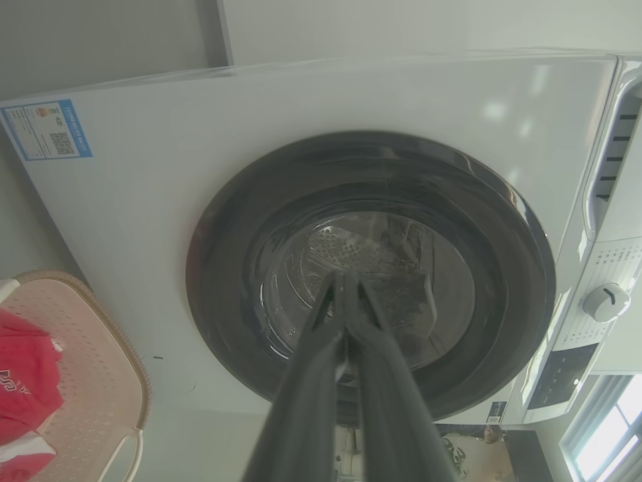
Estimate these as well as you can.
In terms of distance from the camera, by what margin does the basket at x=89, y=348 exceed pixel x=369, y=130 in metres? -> 0.133
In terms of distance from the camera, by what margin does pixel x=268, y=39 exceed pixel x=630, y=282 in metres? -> 0.516
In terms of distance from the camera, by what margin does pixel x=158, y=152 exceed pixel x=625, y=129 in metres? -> 0.101
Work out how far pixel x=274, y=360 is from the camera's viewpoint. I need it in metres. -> 0.484
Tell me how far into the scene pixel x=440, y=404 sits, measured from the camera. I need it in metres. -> 0.473
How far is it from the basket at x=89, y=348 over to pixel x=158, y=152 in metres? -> 0.297
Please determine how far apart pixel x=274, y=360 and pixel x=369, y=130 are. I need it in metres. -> 0.344
